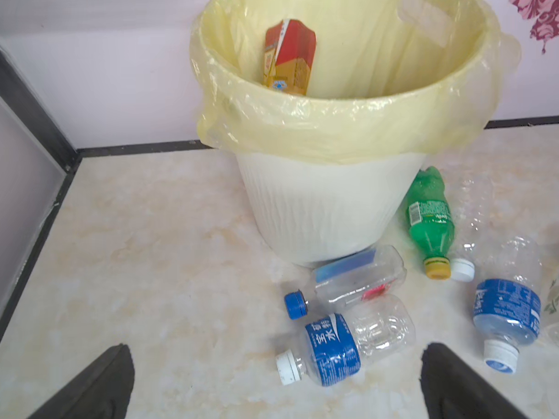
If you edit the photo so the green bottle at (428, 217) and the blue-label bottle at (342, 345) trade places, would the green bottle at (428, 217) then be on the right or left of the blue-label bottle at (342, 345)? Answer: left
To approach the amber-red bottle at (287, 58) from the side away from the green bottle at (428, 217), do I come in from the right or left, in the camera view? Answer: left
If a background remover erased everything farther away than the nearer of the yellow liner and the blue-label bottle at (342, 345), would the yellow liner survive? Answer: yes
